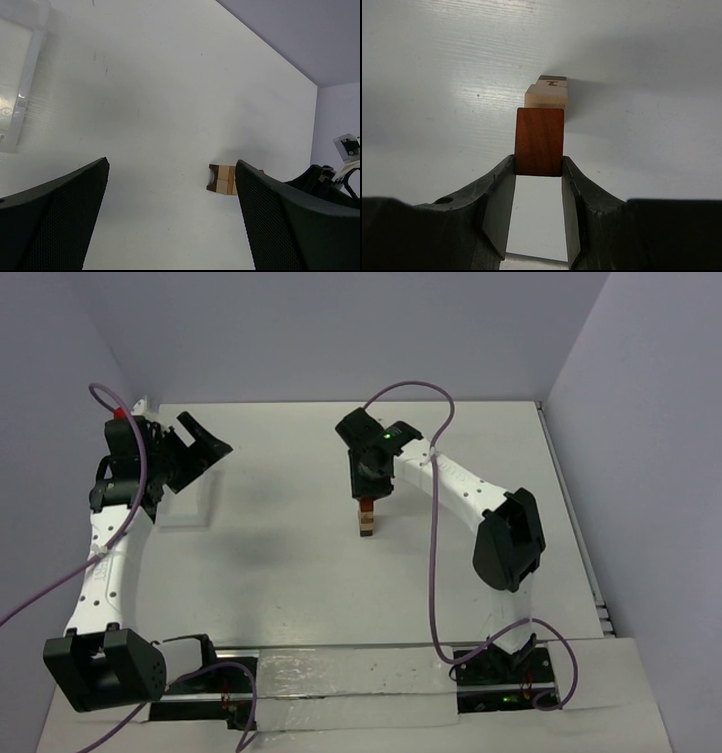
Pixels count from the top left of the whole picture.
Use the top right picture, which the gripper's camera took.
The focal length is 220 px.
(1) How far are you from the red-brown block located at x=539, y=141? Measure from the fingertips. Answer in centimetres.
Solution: 1.8 cm
